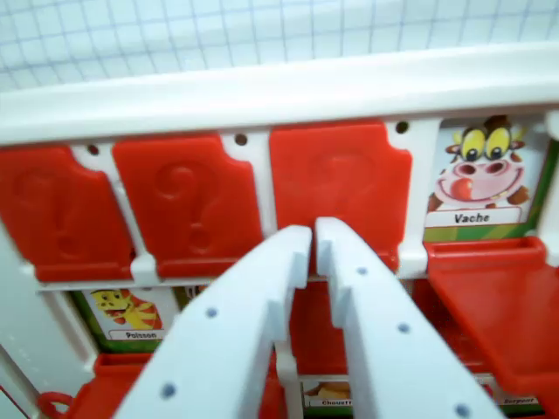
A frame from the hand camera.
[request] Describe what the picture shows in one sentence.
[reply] A pale gripper reaches toward a white game frame with red flaps, some closed and some open to show cartoon animal cards, with squared paper behind it.
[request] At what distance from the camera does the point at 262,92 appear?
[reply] about 56 millimeters
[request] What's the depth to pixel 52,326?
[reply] about 88 millimeters
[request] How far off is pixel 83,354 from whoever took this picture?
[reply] about 95 millimeters
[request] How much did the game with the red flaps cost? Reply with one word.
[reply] Unknown
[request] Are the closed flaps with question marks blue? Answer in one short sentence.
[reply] No, the closed flaps are red.
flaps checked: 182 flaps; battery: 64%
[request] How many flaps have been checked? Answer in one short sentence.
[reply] 182 flaps have been checked.
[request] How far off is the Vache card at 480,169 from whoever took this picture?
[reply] about 67 millimeters
